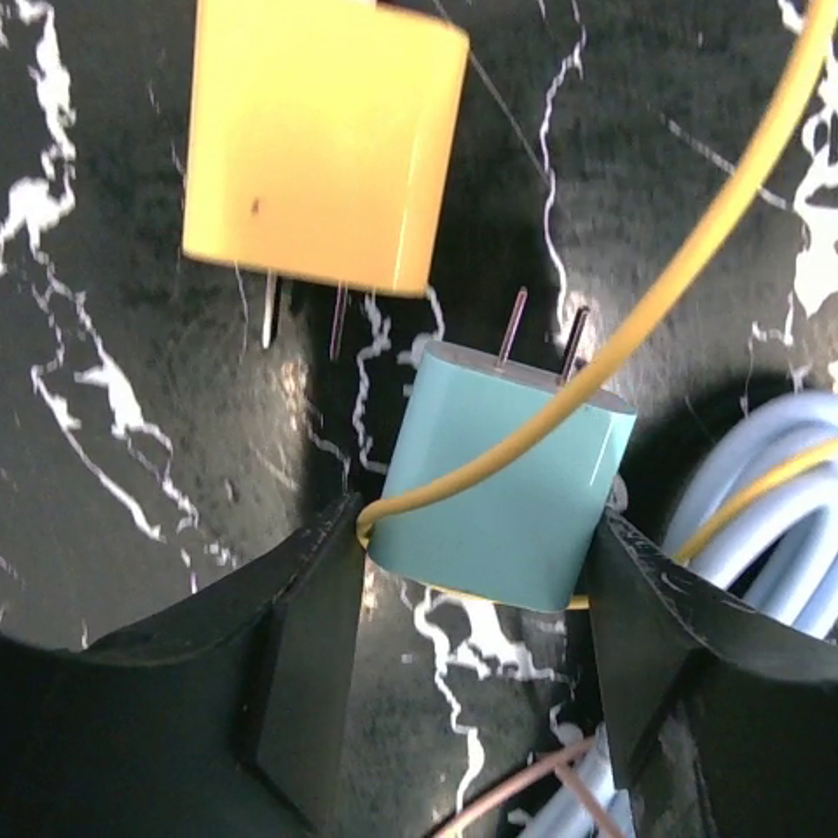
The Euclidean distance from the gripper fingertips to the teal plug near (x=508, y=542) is 1.0 inches.
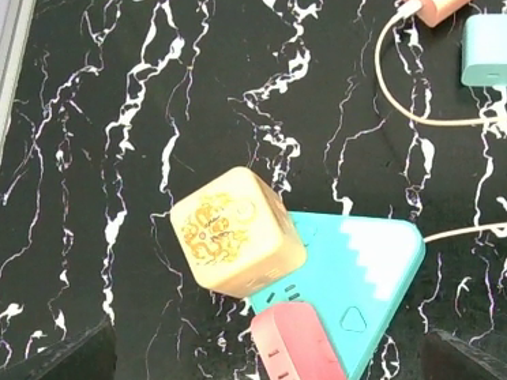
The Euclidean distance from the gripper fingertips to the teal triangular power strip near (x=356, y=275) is 7.4 inches.
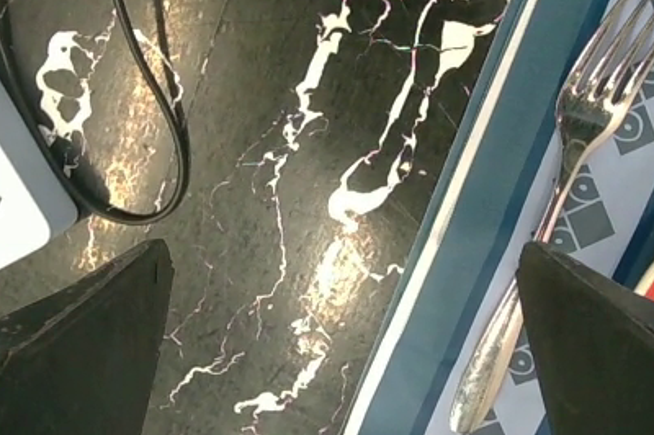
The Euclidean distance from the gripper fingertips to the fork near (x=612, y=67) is 5.7 inches.
